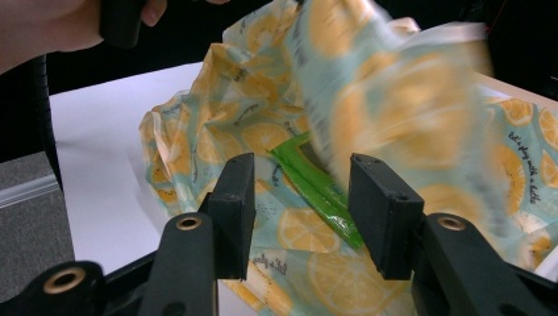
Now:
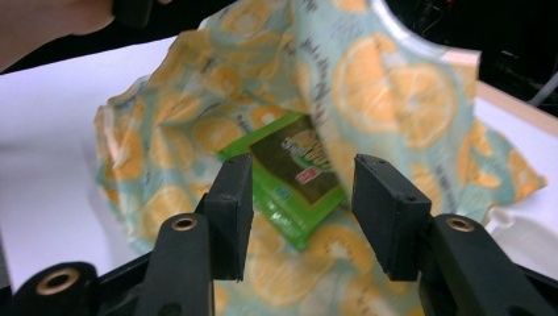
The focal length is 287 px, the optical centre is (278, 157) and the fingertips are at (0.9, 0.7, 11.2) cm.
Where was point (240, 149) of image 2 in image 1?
[291, 149]
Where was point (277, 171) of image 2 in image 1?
[327, 170]
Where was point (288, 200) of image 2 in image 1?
[341, 197]
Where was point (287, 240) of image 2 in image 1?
[341, 237]
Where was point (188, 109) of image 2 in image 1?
[230, 111]
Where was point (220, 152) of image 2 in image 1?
[271, 152]
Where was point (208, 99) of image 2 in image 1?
[246, 102]
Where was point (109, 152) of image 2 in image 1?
[158, 152]
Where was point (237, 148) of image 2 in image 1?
[288, 148]
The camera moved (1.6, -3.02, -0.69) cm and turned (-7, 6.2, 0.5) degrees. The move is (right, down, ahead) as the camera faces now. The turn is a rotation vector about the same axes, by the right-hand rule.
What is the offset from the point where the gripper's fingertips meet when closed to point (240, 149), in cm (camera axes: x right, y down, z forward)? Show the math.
In image 1: (291, 149)
Lens distortion: small
With the camera's turn undone = (291, 149) rotated by (7, -6.2, -0.5) degrees = (260, 114)
Disparity in y = 114 - 149 = -35 px
Pixels from centre = 114 - 157 = -43 px
Depth = (focal length * move down - pixels from centre * move ahead) / disparity = (287 * (-3.02) - (-43) * (-0.69)) / (-35) = (-866.74 - 29.67) / (-35) = -896.41 / (-35) = 25.6 cm
Right of the camera = (x - centre x) * depth / focal length = (240 - 278) * 25.6 / 287 = -3.4 cm
Down from the camera = (y - centre y) * depth / focal length = (149 - 157) * 25.6 / 287 = -0.7 cm
Offset = (right, down, depth) - fingertips = (-3.4, -0.7, 25.6) - (0.9, 0.7, 11.2) = (-4.3, -1.4, 14.4) cm
Is that point where the fingertips would close? no
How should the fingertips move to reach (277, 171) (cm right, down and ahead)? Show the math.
In image 1: (327, 170)
Lens distortion: small
With the camera's turn undone = (327, 170) rotated by (7, -6.2, -0.5) degrees = (295, 135)
Disparity in y = 135 - 171 = -36 px
Pixels from centre = 135 - 157 = -22 px
Depth = (focal length * move down - pixels from centre * move ahead) / disparity = (287 * (-3.02) - (-22) * (-0.69)) / (-36) = (-866.74 - 15.18) / (-36) = -881.92 / (-36) = 24.5 cm
Right of the camera = (x - centre x) * depth / focal length = (277 - 278) * 24.5 / 287 = -0.1 cm
Down from the camera = (y - centre y) * depth / focal length = (171 - 157) * 24.5 / 287 = 1.2 cm
Offset = (right, down, depth) - fingertips = (-0.1, 1.2, 24.5) - (0.9, 0.7, 11.2) = (-1.0, 0.5, 13.3) cm
Is that point where the fingertips would close? no
